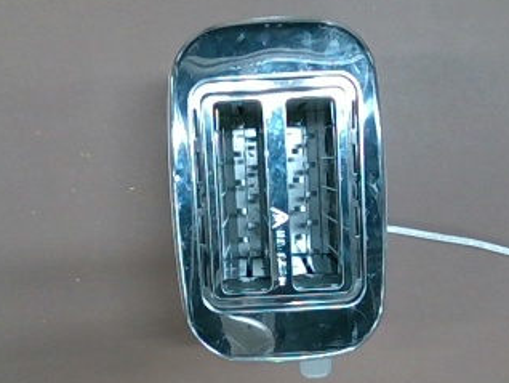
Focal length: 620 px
In this picture, how far from the camera is the toaster at column 277, row 186?
a: 0.452 m b: 0.967 m
a
Width across the toaster at column 277, row 186, please.
a: 0.070 m b: 0.227 m c: 0.153 m d: 0.103 m
c
Length of the toaster at column 277, row 186?
a: 0.135 m b: 0.246 m
b
